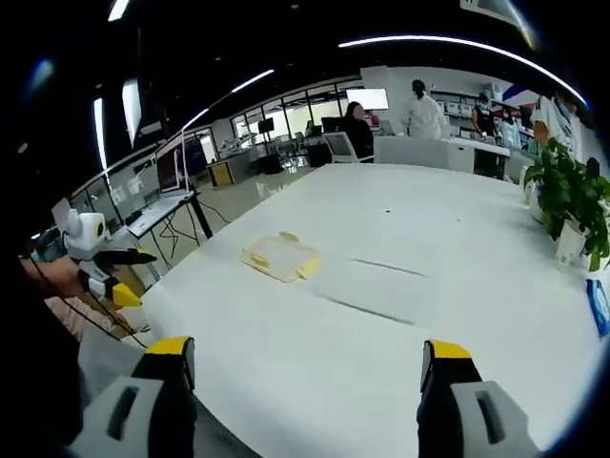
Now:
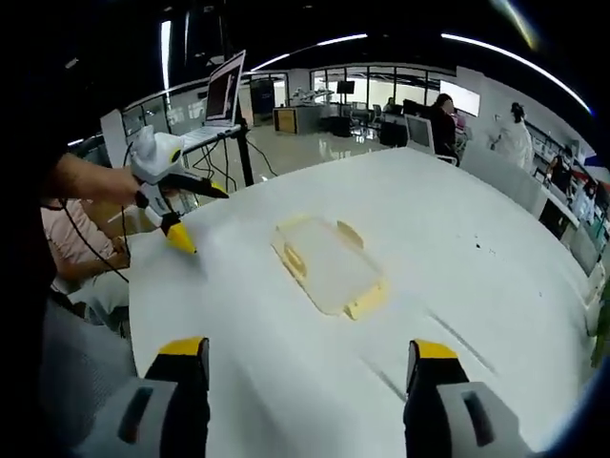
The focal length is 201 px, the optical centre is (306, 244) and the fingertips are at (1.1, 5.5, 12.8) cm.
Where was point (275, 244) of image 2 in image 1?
[244, 259]
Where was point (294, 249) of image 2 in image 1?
[257, 254]
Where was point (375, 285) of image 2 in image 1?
[311, 257]
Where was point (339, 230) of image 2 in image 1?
[282, 237]
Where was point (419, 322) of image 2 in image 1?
[347, 265]
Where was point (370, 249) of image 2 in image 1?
[304, 241]
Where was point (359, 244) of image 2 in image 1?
[296, 240]
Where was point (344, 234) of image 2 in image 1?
[285, 238]
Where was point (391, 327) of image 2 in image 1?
[331, 274]
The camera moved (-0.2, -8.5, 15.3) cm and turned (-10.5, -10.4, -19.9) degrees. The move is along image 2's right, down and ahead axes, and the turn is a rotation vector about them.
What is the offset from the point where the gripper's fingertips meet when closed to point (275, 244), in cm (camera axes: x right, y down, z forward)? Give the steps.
Match in image 1: (244, 259)
Lens distortion: small
Corrected for the turn = (244, 259) rotated by (10.5, 10.4, 19.9) degrees = (286, 208)
Shift in y = 208 - 244 = -36 px
Pixels from centre = 208 - 244 = -36 px
Depth = (focal length * move down - pixels from centre * move ahead) / shift = (201 * (-8.5) - (-36) * 15.3) / (-36) = (-1708.5 - (-550.8)) / (-36) = -1157.7 / (-36) = 32.2 cm
Right of the camera = (x - centre x) * depth / focal length = (275 - 306) * 32.2 / 201 = -5.0 cm
Down from the camera = (y - centre y) * depth / focal length = (244 - 244) * 32.2 / 201 = 0.0 cm
From the fingertips = (right, down, depth) - fingertips = (-5.0, 0.0, 32.2) - (1.1, 5.5, 12.8) = (-6.1, -5.5, 19.4) cm
Between the fingers? no
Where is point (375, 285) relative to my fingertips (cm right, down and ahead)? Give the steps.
Match in image 1: (311, 257)
Lens distortion: small
Corrected for the turn = (311, 257) rotated by (10.5, 10.4, 19.9) degrees = (349, 228)
Shift in y = 228 - 285 = -57 px
Pixels from centre = 228 - 244 = -16 px
Depth = (focal length * move down - pixels from centre * move ahead) / shift = (201 * (-8.5) - (-16) * 15.3) / (-57) = (-1708.5 - (-244.8)) / (-57) = -1463.7 / (-57) = 25.7 cm
Right of the camera ~ 9.2 cm
Down from the camera ~ 5.6 cm
From the fingertips = (right, down, depth) - fingertips = (9.2, 5.6, 25.7) - (1.1, 5.5, 12.8) = (8.1, 0.1, 12.9) cm
Between the fingers? no
